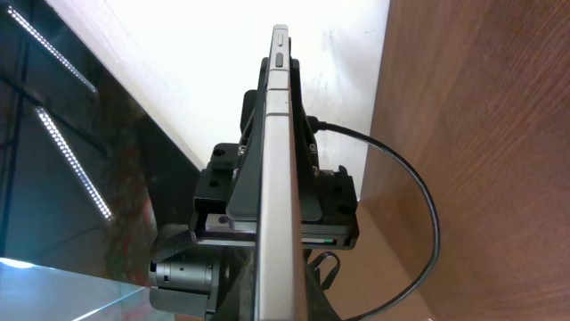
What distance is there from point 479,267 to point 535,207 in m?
0.216

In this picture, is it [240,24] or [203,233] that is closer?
[203,233]

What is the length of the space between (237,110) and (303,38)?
5.81 inches

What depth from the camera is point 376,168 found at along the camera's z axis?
757 millimetres

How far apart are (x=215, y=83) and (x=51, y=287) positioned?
115.2 centimetres

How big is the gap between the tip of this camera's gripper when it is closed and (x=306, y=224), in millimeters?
67

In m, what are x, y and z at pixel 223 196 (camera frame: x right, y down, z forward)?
(-0.038, 0.024, 0.188)

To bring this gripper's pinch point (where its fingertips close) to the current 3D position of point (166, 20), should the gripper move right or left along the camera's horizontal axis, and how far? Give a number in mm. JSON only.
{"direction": "left", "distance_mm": 127}

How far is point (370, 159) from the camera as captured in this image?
0.771 meters

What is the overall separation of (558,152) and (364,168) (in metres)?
0.572

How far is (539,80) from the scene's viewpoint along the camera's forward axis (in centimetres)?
26.3

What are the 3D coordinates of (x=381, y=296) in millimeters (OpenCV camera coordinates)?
(299, 412, 866)

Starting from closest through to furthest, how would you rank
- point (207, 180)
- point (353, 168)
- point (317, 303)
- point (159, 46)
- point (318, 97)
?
point (317, 303), point (207, 180), point (159, 46), point (318, 97), point (353, 168)

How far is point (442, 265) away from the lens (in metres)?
0.627

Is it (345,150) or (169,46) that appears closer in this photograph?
(169,46)

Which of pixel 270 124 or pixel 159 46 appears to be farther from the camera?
pixel 159 46

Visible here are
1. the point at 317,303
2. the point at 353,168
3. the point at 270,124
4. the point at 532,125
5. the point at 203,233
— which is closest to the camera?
the point at 317,303

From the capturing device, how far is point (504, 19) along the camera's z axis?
268mm

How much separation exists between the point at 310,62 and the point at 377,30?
11.6 centimetres

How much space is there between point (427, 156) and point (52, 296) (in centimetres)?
130.6

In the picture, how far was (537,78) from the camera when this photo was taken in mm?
264

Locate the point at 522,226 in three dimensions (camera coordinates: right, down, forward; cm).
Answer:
(30.0, 8.3, 35.8)

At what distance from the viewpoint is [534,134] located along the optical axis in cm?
29.0

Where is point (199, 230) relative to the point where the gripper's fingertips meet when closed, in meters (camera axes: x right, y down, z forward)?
(-0.050, 0.008, 0.080)

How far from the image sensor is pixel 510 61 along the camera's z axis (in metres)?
0.281

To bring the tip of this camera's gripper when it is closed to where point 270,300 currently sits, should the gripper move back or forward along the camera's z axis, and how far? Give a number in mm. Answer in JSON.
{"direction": "back", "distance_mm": 36}

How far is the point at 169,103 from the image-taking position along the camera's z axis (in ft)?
1.323
